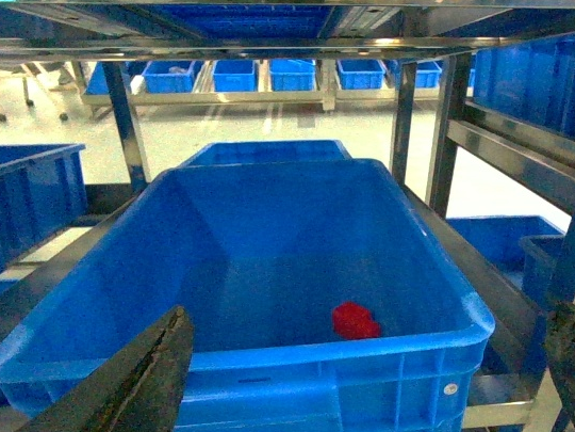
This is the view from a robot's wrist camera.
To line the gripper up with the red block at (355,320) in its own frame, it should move 1.4 cm to the right and 28.7 cm down.
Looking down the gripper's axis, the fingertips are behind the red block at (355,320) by 31.1 cm.
